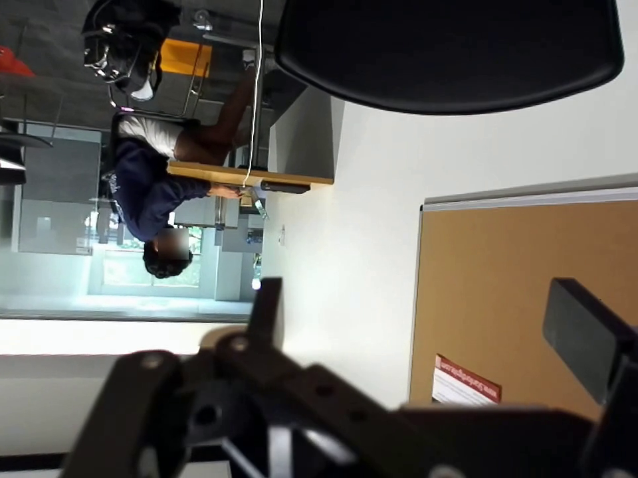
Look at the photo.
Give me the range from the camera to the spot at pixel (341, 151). 2.22 metres
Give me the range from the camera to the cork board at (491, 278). 1.07 metres
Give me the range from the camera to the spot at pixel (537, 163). 0.96 metres
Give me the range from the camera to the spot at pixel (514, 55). 0.66 metres
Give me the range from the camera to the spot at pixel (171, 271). 2.69 metres
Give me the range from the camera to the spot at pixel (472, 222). 1.16 metres
